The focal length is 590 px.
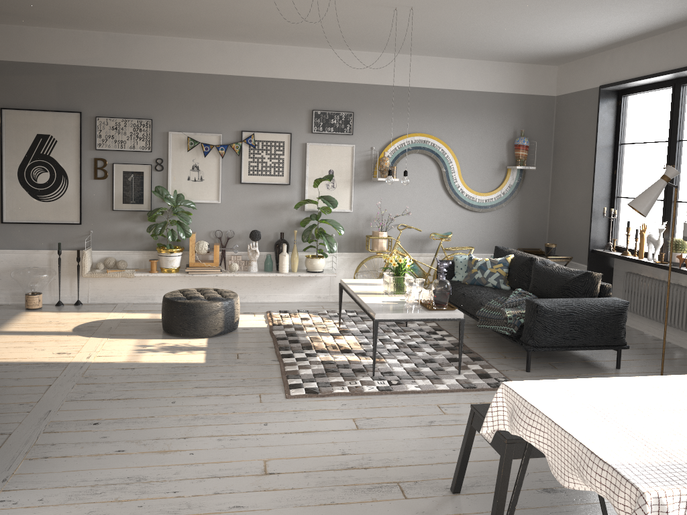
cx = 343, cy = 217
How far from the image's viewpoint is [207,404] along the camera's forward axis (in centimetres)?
395

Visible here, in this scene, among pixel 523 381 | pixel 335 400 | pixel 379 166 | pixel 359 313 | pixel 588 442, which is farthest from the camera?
pixel 379 166

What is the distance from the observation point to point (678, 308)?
5671 millimetres

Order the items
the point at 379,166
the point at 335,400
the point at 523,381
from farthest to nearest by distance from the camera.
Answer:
the point at 379,166 > the point at 335,400 > the point at 523,381

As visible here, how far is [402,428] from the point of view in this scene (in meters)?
3.68

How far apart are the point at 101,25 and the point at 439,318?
4557 mm

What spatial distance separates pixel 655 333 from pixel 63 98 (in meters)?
6.73

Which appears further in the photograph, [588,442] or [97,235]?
[97,235]

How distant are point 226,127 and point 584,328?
14.1 ft

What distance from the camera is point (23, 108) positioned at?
635 cm

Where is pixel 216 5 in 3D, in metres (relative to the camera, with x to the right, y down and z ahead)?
(-1.12, -1.87, 5.24)

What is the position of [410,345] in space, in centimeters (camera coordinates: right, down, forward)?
(61, 117, 537)

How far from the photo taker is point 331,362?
15.8ft

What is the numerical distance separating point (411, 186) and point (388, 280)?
2.38m

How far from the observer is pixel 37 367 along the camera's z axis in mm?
4522

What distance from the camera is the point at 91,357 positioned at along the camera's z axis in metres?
4.79

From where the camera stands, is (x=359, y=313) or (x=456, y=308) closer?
(x=456, y=308)

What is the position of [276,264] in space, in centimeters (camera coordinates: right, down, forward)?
(-78, 55, 690)

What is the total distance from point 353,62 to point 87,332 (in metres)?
4.11

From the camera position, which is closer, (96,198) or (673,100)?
(673,100)

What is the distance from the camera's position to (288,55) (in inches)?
270

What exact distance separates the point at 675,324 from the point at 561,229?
6.36 ft

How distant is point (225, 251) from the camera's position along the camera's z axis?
22.6ft
